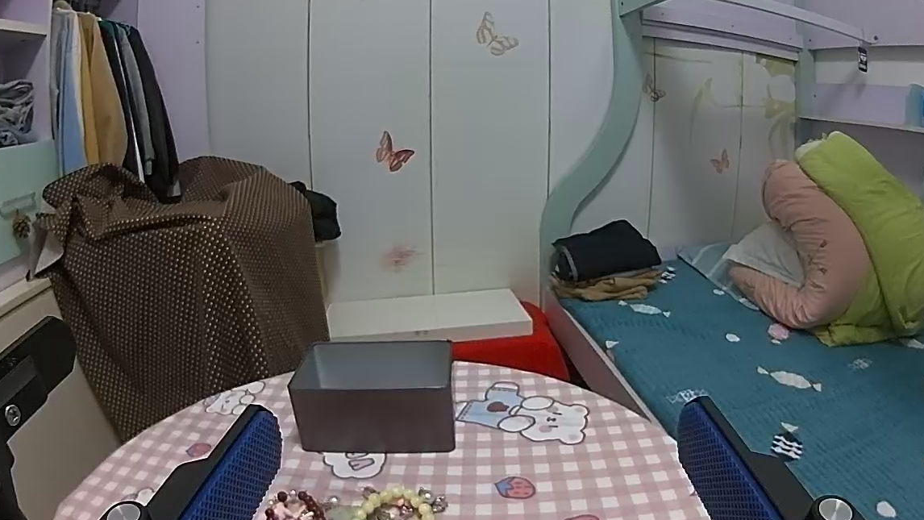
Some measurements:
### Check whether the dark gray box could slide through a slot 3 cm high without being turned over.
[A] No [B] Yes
[A]

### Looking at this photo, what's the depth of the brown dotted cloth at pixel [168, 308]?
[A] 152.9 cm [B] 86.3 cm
[B]

